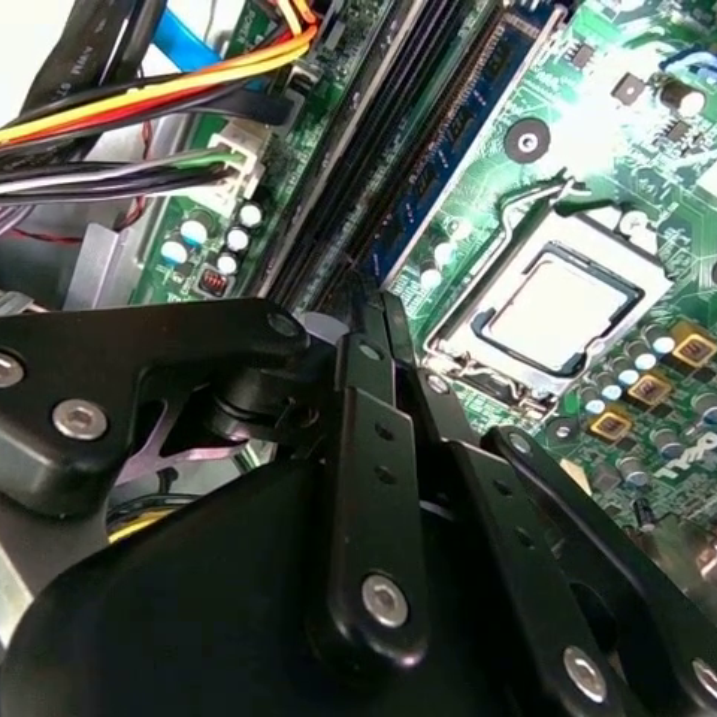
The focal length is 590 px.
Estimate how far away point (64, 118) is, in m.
0.113
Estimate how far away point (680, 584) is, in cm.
21.7
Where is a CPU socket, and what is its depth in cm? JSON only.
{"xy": [568, 284], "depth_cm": 17.5}
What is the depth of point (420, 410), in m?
0.121
